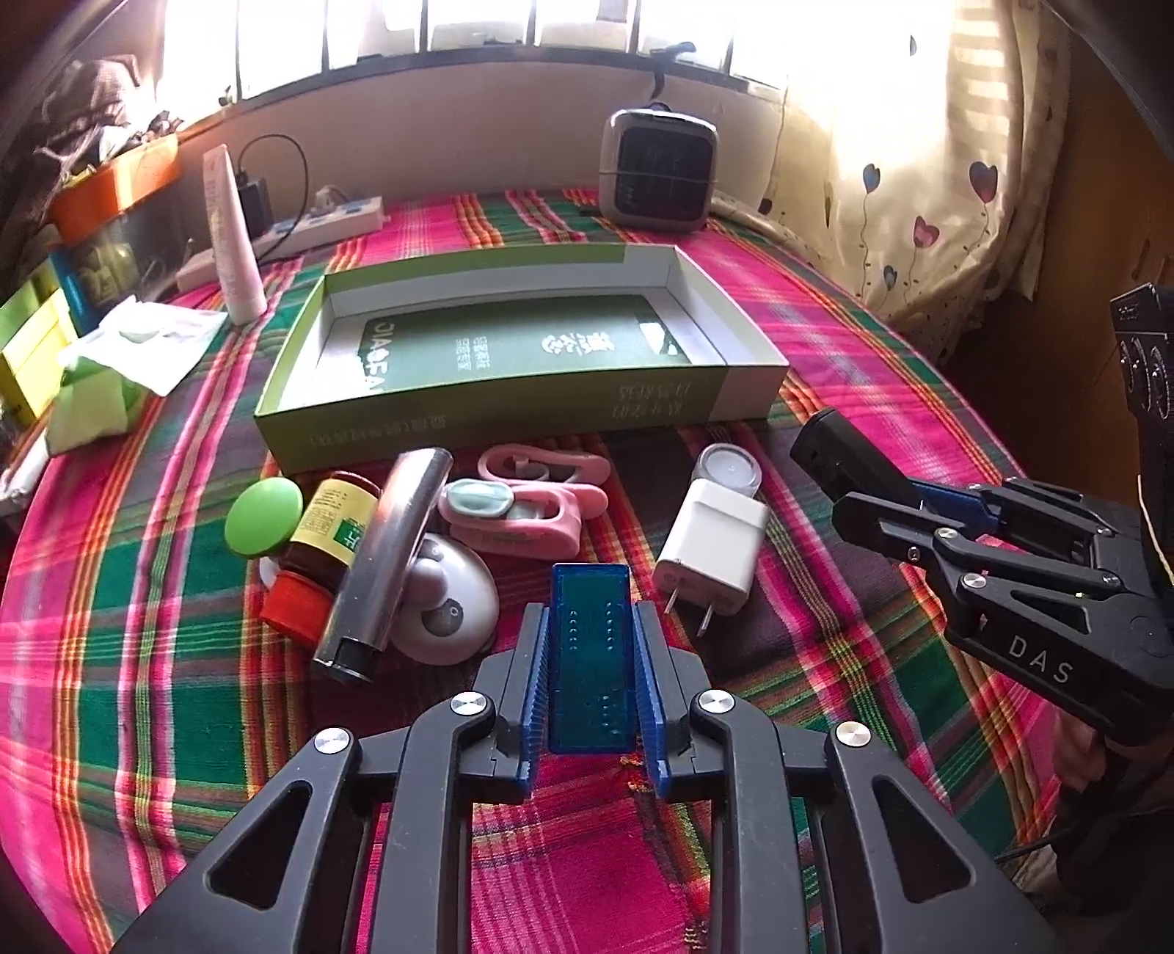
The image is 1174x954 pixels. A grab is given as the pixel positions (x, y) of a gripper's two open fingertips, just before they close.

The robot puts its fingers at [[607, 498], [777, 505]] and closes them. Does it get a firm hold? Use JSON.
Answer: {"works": false, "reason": "slips"}

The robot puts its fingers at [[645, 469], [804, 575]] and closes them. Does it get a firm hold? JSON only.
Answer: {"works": true}

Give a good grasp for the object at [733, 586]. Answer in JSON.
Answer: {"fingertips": [[633, 539], [771, 594]]}

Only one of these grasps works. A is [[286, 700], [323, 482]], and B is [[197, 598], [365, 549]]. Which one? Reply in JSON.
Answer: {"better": "A", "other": "finger_hits_object"}

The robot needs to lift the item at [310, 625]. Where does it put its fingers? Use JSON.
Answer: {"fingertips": [[273, 647], [475, 506]]}

